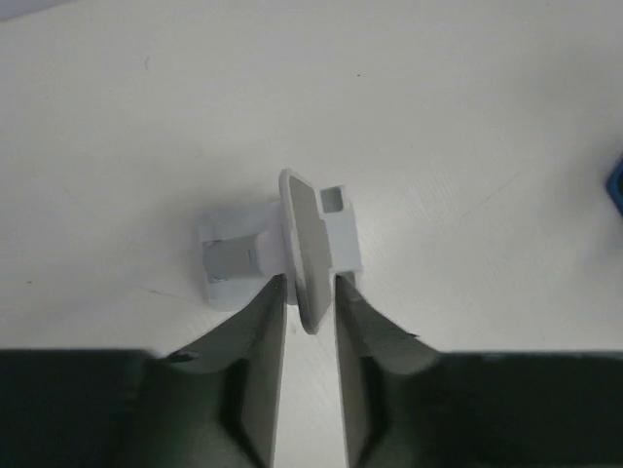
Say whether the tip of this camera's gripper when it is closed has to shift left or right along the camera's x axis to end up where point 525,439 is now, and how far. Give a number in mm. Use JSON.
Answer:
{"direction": "right", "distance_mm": 18}

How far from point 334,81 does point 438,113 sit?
97mm

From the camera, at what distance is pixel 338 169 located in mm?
285

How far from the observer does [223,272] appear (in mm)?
228

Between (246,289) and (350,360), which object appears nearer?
(350,360)

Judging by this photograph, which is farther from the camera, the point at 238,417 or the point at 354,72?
the point at 354,72

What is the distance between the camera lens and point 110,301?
0.227 metres

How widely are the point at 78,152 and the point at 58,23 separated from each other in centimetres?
7.8

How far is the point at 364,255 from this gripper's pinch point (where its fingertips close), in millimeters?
144

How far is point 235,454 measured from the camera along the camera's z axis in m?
0.069

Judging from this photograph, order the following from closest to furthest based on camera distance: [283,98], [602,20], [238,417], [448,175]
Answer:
1. [238,417]
2. [283,98]
3. [448,175]
4. [602,20]

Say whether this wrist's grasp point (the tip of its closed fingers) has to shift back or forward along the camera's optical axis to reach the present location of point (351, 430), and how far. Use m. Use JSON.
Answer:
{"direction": "back", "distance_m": 0.064}

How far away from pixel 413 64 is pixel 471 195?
12.0cm

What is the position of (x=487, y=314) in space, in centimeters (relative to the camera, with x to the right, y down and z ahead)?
(14.9, 6.4, 32.6)

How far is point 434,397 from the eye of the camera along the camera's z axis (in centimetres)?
3.8

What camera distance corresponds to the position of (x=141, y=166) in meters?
0.237

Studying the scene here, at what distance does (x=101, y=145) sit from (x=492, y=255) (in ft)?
1.019

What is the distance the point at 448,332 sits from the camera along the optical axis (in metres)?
0.311

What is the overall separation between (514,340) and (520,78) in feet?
0.799

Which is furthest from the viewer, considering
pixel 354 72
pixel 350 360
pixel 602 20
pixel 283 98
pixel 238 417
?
pixel 602 20

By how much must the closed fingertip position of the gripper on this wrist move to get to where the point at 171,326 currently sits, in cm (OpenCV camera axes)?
(-8.7, 3.6, 8.8)

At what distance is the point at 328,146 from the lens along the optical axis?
283mm

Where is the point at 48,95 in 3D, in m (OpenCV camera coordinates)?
(-0.156, -0.085, 0.222)

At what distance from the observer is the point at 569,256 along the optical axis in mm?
367

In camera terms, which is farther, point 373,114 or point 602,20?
point 602,20

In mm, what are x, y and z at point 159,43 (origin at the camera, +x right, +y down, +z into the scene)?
(-100, -127, 245)

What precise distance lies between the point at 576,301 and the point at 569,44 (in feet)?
0.854
